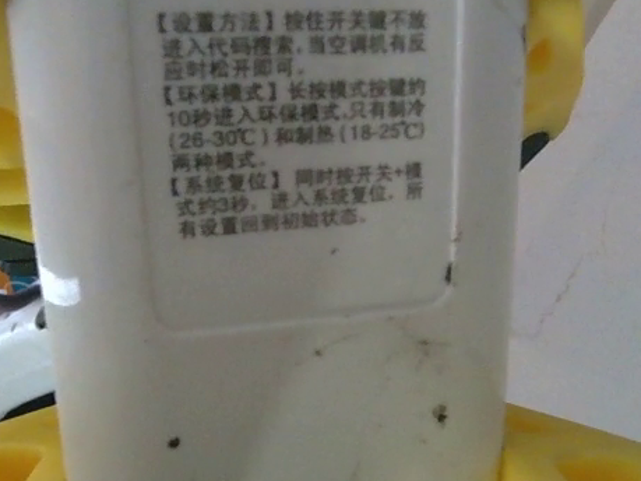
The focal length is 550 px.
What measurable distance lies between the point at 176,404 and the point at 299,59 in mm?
40

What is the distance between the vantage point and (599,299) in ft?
1.488

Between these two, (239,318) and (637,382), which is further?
(637,382)

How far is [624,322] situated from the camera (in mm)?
423

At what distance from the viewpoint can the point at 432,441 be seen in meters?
0.069

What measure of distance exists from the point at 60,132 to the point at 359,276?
35mm

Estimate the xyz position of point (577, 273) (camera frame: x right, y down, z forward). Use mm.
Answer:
(223, 28, 488)

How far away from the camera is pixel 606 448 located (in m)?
0.074

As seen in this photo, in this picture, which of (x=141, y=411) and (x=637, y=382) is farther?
(x=637, y=382)

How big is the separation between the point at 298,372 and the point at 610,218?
487 mm

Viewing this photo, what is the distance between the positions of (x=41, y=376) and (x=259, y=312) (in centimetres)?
31.4

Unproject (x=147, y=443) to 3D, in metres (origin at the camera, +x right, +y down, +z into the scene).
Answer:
(-0.019, 0.023, 0.061)

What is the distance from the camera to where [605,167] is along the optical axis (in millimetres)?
514

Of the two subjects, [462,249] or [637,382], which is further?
[637,382]

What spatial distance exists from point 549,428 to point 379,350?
31 millimetres

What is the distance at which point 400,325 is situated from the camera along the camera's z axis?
0.066m

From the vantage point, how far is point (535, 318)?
51.1cm

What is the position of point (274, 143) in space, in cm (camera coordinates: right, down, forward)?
(-0.5, -1.0, 5.8)

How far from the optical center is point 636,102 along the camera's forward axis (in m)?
0.512

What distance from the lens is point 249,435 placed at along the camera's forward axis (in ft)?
0.209
